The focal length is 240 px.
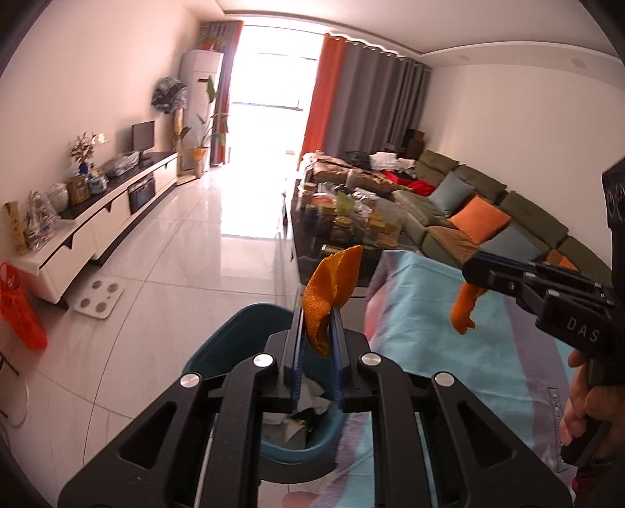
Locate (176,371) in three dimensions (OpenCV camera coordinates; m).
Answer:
(-0.573, 0.493, 0.792)

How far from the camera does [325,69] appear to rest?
2.72 meters

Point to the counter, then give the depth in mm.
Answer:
(430, 313), 336 mm

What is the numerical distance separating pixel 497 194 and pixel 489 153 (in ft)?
2.11

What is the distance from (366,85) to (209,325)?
365.9 cm

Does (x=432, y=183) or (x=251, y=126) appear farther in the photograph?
(x=251, y=126)

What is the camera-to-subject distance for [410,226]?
199.2 centimetres

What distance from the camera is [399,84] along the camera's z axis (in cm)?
288.6

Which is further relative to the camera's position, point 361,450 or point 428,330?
point 428,330

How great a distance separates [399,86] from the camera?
2.91 meters

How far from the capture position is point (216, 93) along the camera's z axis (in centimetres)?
258.0

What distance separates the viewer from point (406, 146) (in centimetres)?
322.8

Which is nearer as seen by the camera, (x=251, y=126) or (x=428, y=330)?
(x=428, y=330)

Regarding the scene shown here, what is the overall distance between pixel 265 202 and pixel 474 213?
204.4 centimetres

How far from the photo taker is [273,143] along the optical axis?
3.54 m

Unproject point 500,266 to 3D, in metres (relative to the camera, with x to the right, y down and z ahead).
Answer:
(0.148, 0.011, 0.148)

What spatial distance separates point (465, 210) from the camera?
1808 mm

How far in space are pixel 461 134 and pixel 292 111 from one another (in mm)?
2493
